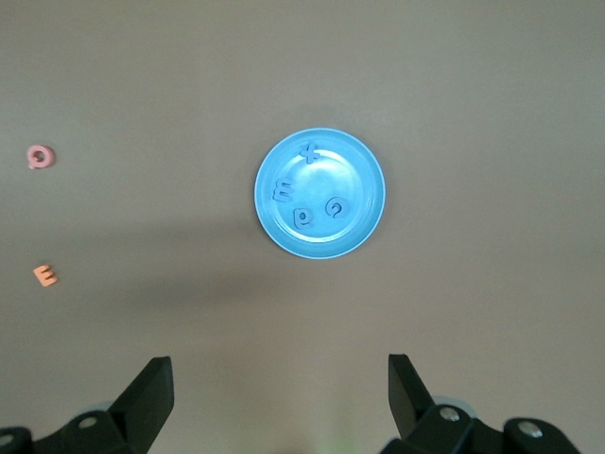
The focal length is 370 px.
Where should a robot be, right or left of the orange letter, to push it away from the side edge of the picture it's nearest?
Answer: left
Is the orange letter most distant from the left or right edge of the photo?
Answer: right
